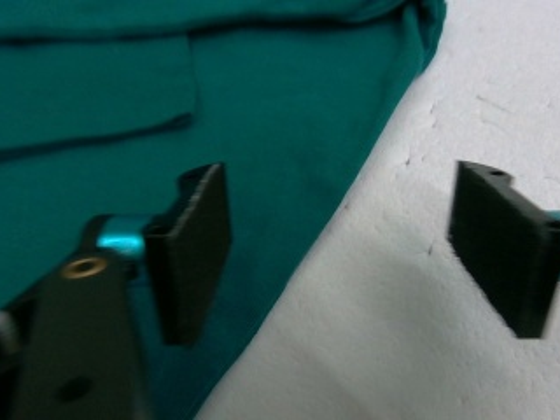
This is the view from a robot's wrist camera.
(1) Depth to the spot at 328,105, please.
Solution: 125 mm
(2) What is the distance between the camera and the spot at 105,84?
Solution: 152 mm
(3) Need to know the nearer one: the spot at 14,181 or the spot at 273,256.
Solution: the spot at 273,256
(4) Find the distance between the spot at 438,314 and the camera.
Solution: 103 mm
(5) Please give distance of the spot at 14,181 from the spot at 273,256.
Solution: 93 mm
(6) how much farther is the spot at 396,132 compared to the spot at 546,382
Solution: 44 mm
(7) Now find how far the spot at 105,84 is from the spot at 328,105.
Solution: 88 mm
